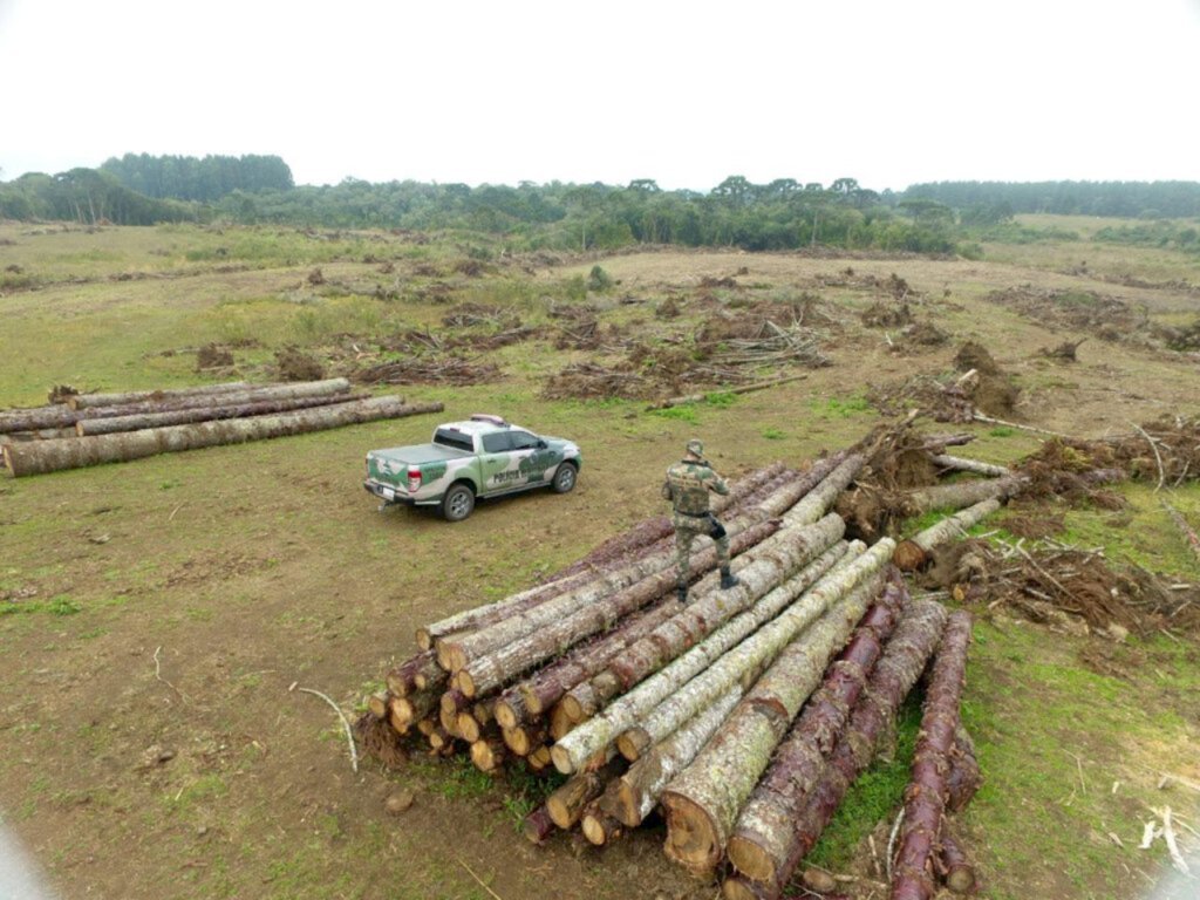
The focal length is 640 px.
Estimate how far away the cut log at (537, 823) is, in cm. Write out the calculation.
Edges: (549, 814), (525, 838)
True span ~ 28.9 cm
Apparent span = sqrt((549 - 525)**2 + (838 - 814)**2) = 34 px
Depth = focal length * true span / apparent span = 640 * 28.9 / 34 = 544.0 cm
